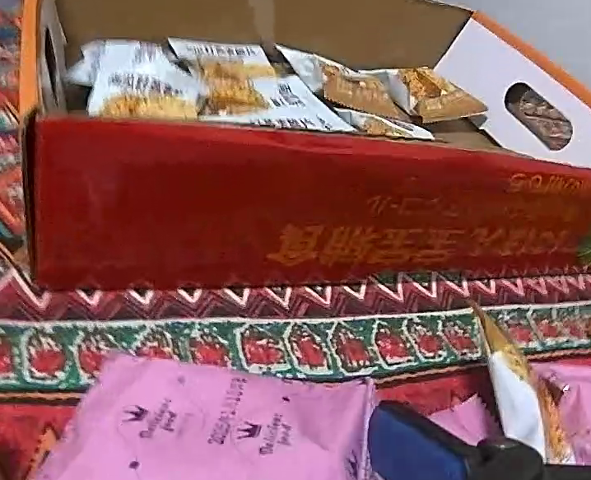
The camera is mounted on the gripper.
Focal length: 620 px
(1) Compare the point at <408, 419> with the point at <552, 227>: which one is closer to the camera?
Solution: the point at <408, 419>
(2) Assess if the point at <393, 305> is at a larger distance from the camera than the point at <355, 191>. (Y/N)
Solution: Y
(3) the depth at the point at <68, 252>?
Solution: roughly 0.194 m
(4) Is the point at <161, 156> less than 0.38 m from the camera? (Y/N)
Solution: Y
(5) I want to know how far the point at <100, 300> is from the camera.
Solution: roughly 0.208 m
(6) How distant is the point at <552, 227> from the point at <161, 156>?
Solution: roughly 0.187 m
